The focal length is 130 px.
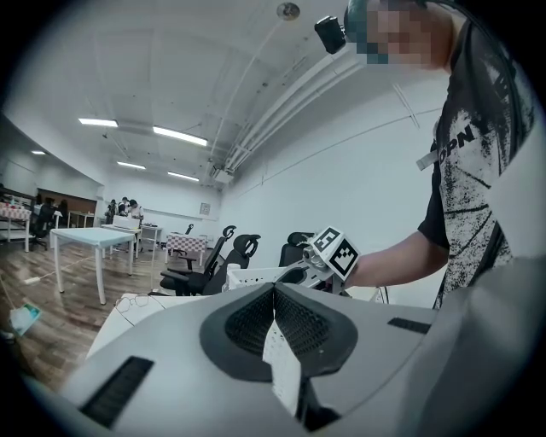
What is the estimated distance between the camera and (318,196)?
1438 mm

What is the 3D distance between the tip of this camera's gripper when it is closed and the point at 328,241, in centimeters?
15.8

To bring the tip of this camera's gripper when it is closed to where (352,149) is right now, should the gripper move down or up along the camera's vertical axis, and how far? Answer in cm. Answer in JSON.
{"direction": "up", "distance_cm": 78.2}

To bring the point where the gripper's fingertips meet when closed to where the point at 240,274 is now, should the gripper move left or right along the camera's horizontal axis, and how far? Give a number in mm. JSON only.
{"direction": "left", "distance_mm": 90}

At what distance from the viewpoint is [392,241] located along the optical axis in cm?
76.5

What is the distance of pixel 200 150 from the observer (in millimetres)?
3688

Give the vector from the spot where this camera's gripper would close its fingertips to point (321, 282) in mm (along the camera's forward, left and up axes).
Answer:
(111, -83, -63)

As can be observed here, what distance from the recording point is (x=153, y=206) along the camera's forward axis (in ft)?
14.490

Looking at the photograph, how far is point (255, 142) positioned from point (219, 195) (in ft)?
13.738

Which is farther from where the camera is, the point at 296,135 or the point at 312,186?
the point at 296,135

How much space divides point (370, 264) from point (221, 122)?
9.700ft

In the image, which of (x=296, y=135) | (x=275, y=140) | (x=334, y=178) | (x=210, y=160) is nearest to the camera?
(x=334, y=178)

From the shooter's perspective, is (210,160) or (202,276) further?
(210,160)

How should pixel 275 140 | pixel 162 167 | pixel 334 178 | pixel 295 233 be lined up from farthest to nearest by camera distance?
pixel 162 167 > pixel 275 140 > pixel 295 233 > pixel 334 178

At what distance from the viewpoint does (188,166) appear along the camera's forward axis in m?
4.659

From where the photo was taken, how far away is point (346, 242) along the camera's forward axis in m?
0.214

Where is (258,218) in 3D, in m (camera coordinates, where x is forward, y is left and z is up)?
(2.627, 0.304, 0.042)

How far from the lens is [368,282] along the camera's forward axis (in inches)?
9.05

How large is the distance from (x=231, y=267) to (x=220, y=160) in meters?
4.819

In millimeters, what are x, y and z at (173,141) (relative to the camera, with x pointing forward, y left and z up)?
(3085, 3112, 2481)

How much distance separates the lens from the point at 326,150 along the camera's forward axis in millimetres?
1405

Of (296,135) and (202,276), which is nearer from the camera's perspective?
(202,276)

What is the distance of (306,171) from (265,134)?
109.6 cm

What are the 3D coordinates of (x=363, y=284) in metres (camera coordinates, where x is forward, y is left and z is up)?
(0.238, -0.202, -0.145)

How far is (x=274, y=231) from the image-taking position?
2.075 m

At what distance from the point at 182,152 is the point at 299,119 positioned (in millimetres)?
4102

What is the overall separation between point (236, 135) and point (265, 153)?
1219 millimetres
